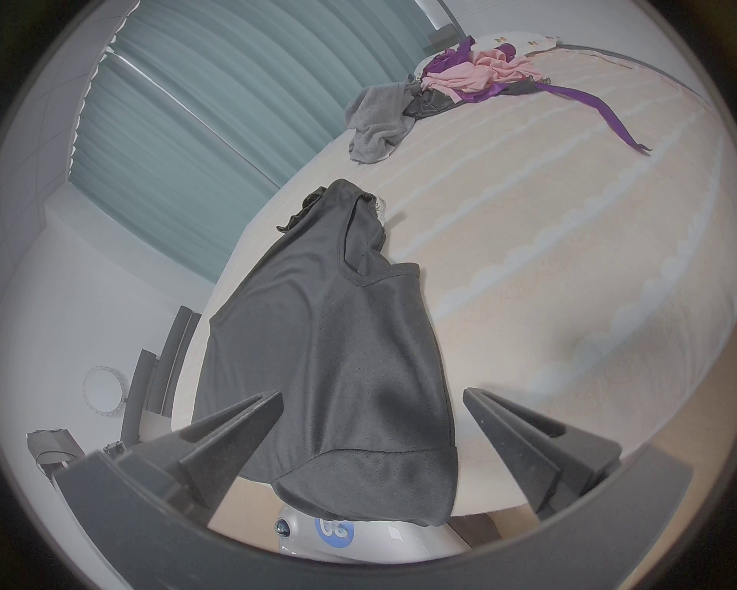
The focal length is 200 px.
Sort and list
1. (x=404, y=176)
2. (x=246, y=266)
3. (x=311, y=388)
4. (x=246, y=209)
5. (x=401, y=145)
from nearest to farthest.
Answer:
(x=311, y=388)
(x=404, y=176)
(x=401, y=145)
(x=246, y=266)
(x=246, y=209)

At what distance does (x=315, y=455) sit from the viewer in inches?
5.13

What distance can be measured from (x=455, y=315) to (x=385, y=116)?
43.5 centimetres

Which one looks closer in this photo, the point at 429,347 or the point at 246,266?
the point at 429,347

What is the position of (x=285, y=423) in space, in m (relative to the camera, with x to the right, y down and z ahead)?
(-0.082, 0.126, 0.166)

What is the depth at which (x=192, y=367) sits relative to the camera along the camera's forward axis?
540 mm

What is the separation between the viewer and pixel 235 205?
4.955ft

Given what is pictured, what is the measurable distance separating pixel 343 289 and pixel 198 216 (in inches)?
87.51

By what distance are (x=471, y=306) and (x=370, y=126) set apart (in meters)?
0.377

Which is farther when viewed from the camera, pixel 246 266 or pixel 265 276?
pixel 246 266

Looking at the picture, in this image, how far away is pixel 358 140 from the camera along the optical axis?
0.331 metres

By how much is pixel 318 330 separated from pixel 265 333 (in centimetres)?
12.8

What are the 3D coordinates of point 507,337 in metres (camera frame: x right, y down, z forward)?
(0.084, 0.025, 0.103)

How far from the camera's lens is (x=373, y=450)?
110 mm

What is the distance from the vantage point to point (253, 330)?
310 millimetres

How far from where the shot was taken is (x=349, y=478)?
0.100 metres

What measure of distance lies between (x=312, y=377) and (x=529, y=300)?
0.181 m

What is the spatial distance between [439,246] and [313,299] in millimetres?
156

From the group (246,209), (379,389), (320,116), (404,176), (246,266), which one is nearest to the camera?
(379,389)

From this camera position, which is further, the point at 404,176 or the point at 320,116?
the point at 320,116

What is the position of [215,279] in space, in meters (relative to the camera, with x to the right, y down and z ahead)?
(-1.981, -0.198, 2.193)

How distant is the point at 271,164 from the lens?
4.279ft

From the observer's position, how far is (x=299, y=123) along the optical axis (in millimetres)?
1112
